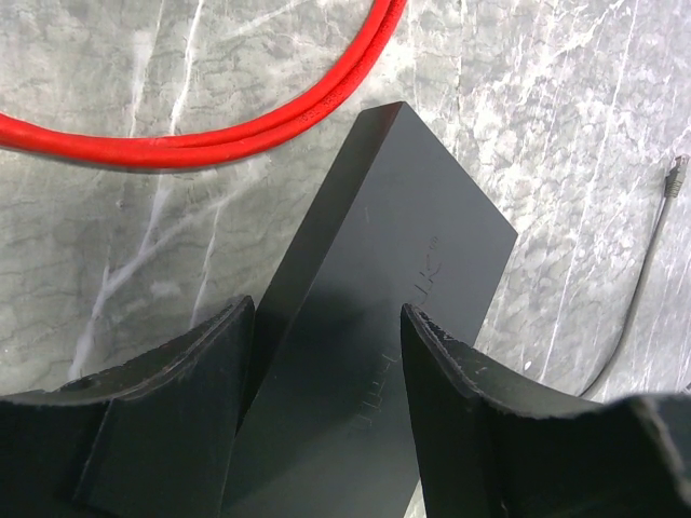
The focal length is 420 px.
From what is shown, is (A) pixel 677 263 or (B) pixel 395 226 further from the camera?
(A) pixel 677 263

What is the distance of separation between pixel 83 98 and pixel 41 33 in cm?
1.7

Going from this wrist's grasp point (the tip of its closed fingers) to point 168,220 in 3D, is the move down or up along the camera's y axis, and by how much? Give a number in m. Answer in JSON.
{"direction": "up", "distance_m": 0.031}

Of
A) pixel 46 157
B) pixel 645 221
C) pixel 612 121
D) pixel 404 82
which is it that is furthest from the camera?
pixel 645 221

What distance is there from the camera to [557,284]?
0.976 ft

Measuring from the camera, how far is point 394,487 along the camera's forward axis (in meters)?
0.18

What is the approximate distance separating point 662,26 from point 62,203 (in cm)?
46.7

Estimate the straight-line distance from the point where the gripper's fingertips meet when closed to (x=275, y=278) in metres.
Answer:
0.02

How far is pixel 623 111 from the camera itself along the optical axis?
33.2 cm

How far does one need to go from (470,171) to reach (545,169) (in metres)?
0.08

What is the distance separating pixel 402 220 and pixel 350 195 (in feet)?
0.08

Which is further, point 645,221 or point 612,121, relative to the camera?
point 645,221

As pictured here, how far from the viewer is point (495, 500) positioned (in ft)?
0.21

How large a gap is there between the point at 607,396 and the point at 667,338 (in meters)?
0.16

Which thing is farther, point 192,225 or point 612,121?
point 612,121

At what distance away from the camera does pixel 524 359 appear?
0.28 meters

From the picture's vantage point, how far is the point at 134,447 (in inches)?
2.62

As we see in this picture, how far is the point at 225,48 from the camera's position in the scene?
0.452ft

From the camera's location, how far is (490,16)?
0.22 m

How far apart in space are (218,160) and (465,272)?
11.5cm

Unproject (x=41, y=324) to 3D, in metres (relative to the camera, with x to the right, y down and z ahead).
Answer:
(-0.084, 0.017, 0.116)

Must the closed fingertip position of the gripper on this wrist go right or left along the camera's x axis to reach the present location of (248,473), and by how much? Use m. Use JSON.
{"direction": "left", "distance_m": 0.024}

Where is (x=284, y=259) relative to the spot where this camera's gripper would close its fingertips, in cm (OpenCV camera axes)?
(-1.6, -1.9, 0.9)

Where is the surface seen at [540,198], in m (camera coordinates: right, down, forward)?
(0.126, -0.041, 0.269)

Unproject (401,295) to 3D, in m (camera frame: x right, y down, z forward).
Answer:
(0.022, 0.013, 0.164)

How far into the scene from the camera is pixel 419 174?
0.535ft

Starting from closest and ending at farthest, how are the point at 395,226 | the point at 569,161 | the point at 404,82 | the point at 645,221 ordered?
the point at 395,226 → the point at 404,82 → the point at 569,161 → the point at 645,221
